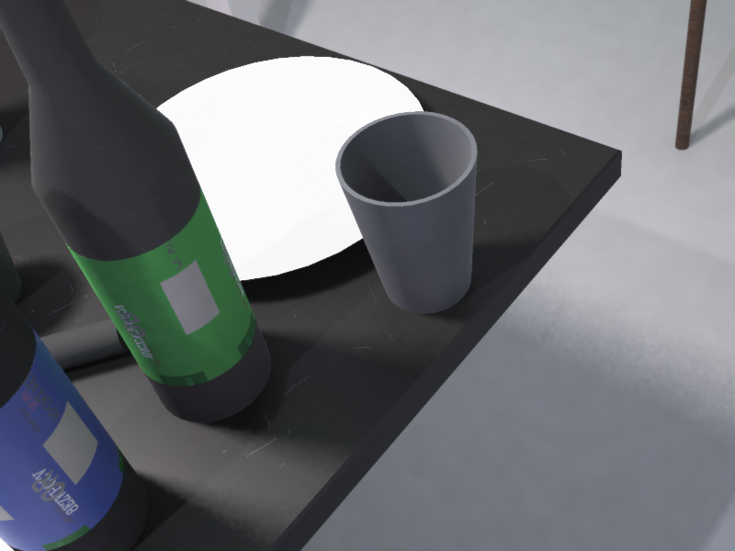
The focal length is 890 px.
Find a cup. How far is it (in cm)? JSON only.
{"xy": [420, 230], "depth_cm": 51.3}
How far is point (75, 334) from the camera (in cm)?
58.8
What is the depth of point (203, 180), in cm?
70.9
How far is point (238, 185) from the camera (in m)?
0.697
